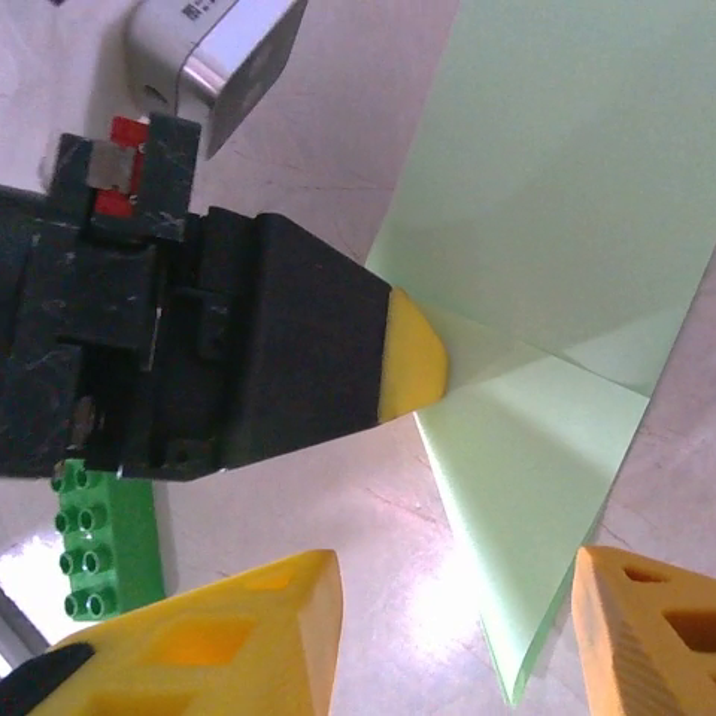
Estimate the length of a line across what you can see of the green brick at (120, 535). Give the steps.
True span ≈ 3.7 cm
Edge pixels: (62, 542), (159, 532)
Span in pixels = sqrt((159 - 62)^2 + (542 - 532)^2) = 98 px
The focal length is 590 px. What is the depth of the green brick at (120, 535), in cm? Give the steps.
Depth = focal length * true span / span in pixels = 590 * 3.7 / 98 = 22.3 cm
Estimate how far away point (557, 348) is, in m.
0.166
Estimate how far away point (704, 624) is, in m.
0.071
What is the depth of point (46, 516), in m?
0.268
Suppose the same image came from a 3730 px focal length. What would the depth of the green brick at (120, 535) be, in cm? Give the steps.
Depth = focal length * true span / span in pixels = 3730 * 3.7 / 98 = 140.8 cm
